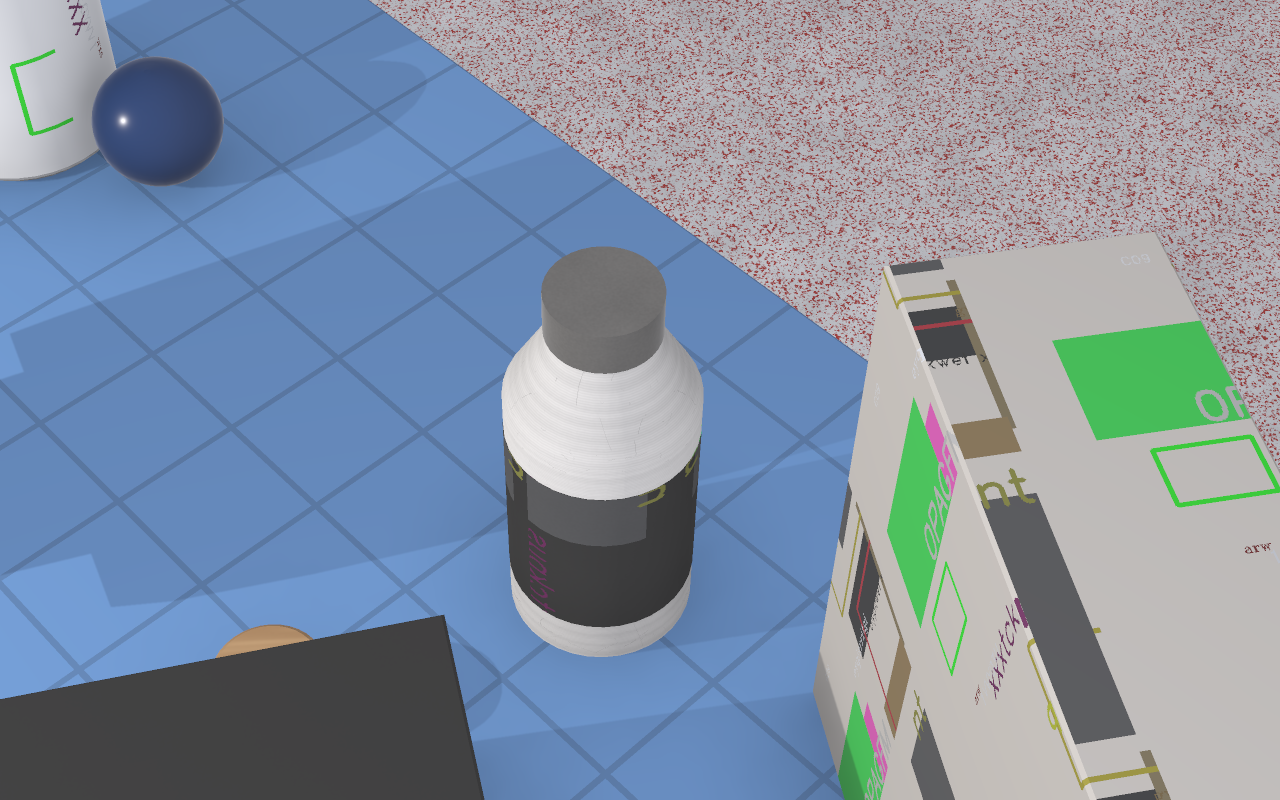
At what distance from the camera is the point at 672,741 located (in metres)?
0.52

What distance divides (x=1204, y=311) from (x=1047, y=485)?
1.33 m

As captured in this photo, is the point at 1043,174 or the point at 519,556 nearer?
the point at 519,556

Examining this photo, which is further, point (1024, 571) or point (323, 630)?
point (323, 630)

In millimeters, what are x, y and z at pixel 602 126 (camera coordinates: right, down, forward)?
(-34, -249, 1766)

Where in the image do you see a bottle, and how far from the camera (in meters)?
[601,459], 0.473 meters

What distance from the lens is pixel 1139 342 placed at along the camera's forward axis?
39.1cm

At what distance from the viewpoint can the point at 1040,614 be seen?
34.8 centimetres

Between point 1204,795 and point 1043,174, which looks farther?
point 1043,174

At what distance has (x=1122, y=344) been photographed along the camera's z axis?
39.1 cm

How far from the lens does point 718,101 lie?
1791 millimetres

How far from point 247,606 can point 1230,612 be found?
0.29 metres

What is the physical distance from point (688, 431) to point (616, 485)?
0.89 inches

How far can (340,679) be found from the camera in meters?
0.46

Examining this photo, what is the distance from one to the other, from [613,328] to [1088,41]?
150.7 centimetres

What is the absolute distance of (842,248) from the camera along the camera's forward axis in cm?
167.1

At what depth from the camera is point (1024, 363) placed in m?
0.39

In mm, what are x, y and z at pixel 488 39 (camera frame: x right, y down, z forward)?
(-144, -343, 1842)
